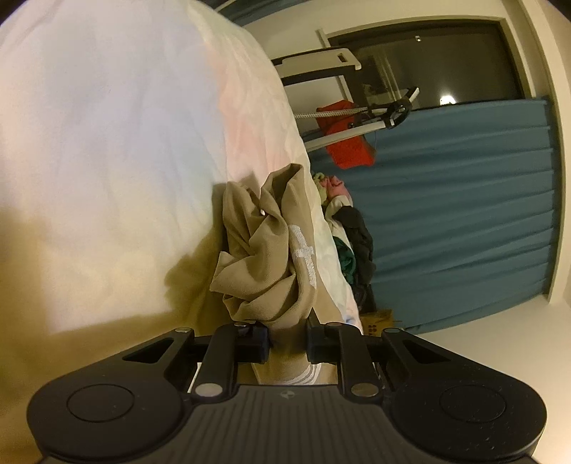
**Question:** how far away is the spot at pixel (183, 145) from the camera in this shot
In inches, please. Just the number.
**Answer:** 7.4

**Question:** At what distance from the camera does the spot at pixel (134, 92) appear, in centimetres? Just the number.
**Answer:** 13.8

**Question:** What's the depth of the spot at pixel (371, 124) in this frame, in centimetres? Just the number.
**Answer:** 97.3

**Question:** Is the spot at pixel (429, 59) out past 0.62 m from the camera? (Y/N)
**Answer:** Y

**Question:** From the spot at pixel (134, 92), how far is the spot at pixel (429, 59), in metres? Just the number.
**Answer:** 1.977

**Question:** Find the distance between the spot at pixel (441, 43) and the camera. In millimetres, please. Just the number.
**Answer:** 1205

